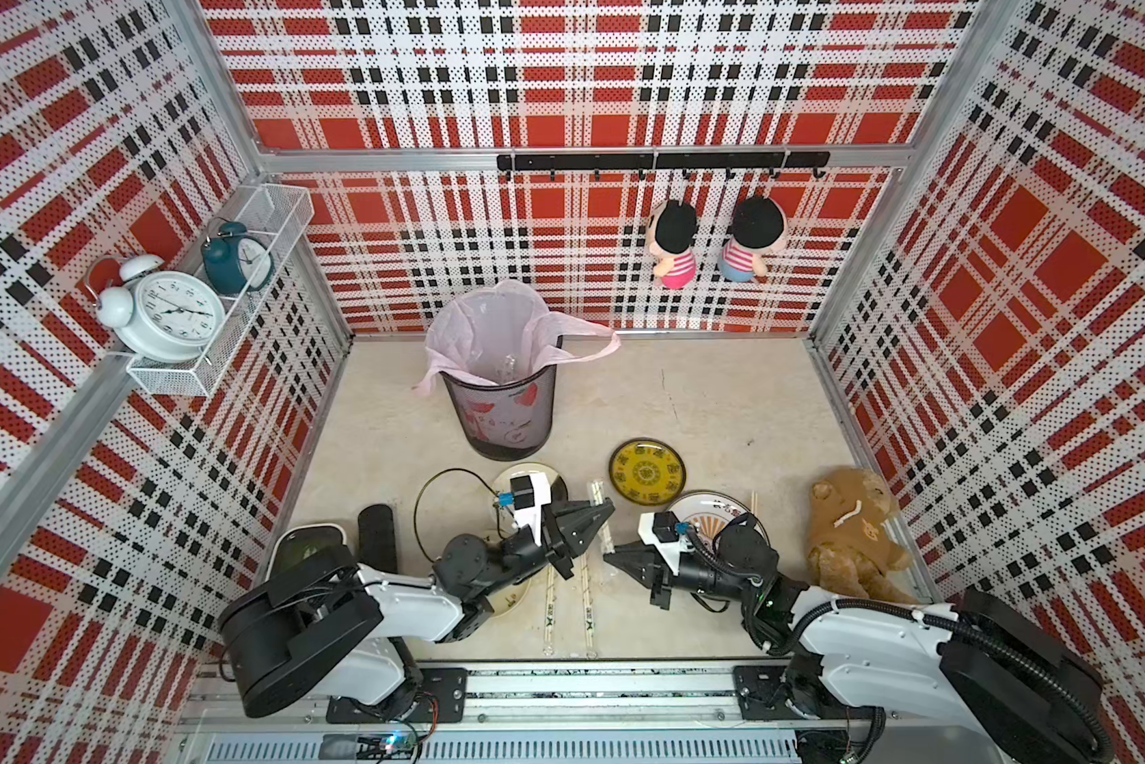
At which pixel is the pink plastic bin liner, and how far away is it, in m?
(506, 332), 0.964 m
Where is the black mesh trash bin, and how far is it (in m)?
(503, 421), 0.891 m
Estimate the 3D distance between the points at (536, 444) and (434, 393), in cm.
25.9
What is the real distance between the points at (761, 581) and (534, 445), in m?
0.520
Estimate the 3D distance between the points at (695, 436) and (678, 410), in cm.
7.1
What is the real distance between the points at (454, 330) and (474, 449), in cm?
25.8
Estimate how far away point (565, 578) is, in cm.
64.8
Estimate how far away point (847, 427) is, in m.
1.086
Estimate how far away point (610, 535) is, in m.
0.702
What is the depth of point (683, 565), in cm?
68.5
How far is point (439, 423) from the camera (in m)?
1.075
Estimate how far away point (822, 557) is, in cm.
81.1
